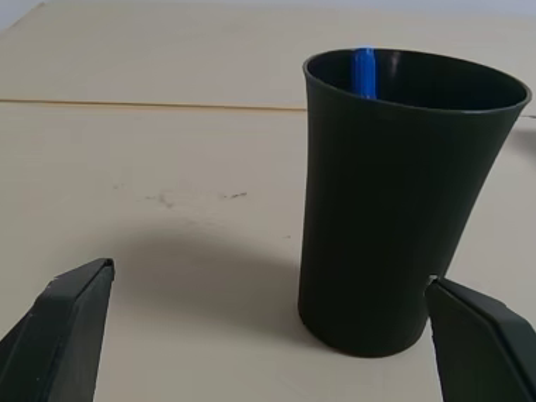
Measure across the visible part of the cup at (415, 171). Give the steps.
Real span ≈ 13.0 cm
Opposite edges: (411, 344), (418, 52)
Span in the image = √((418 − 411)² + (344 − 52)²) = 292 px
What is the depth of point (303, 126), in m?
0.495
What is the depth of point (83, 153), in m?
0.431
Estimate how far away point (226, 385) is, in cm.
23.8
